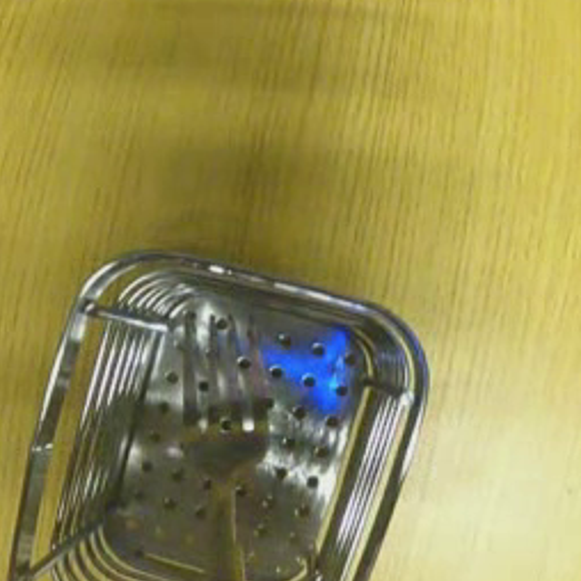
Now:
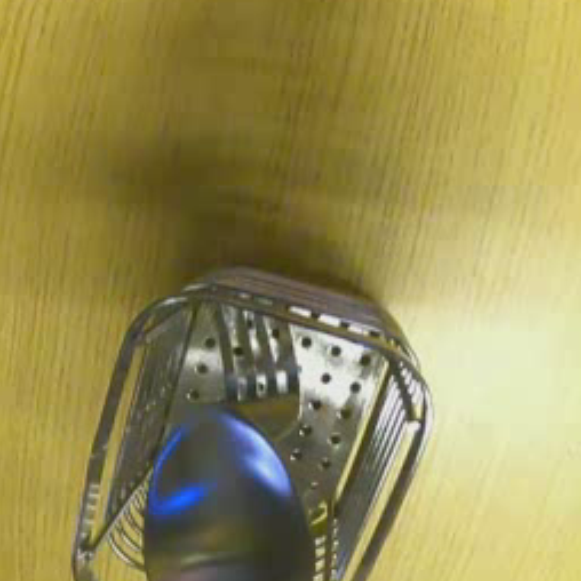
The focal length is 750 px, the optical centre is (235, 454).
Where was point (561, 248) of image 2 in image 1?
[540, 268]
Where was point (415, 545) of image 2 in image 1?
out of view
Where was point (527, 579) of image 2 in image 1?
out of view
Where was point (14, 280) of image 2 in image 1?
out of view
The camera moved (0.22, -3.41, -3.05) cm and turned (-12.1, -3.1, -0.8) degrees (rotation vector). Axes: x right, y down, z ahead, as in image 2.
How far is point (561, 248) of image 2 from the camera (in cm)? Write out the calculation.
Match in image 1: (540, 268)
Lens distortion: too large to triangulate
Depth ~ 23.7 cm
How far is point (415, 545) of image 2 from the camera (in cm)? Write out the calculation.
Match in image 1: out of view, so can't triangulate
Depth ~ 28.9 cm
